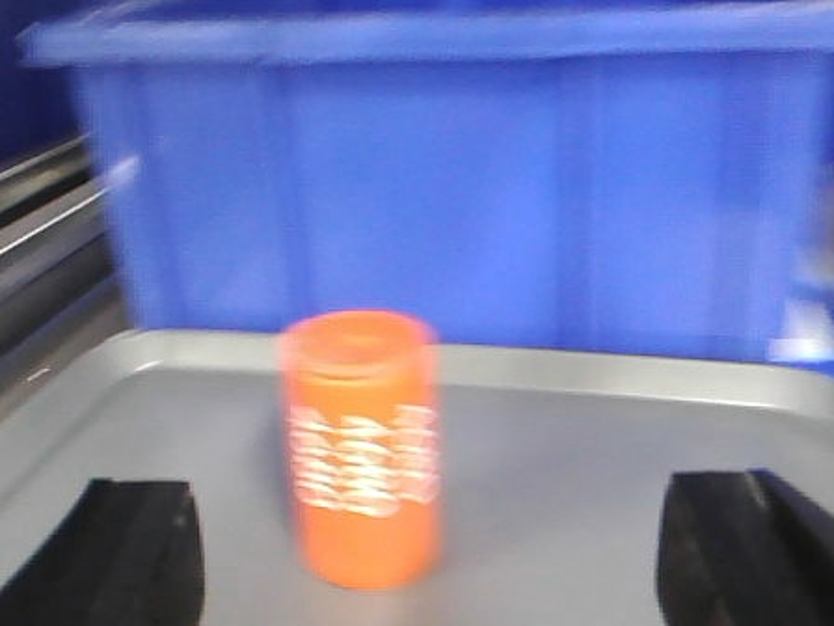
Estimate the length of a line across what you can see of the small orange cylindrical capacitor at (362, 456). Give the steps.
Real span ~ 9.3 cm
Edge pixels: (355, 312), (369, 589)
Span in pixels = sqrt((369 - 355)**2 + (589 - 312)**2) = 277 px
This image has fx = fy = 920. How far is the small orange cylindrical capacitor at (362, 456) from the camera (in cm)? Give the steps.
Distance = focal length * real span / span in pixels = 920 * 9.3 / 277 = 30.9 cm
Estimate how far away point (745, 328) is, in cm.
42.0
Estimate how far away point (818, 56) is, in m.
0.36
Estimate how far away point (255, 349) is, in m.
0.45
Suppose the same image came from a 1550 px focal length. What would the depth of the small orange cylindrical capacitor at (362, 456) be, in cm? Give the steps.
Distance = focal length * real span / span in pixels = 1550 * 9.3 / 277 = 52.0 cm
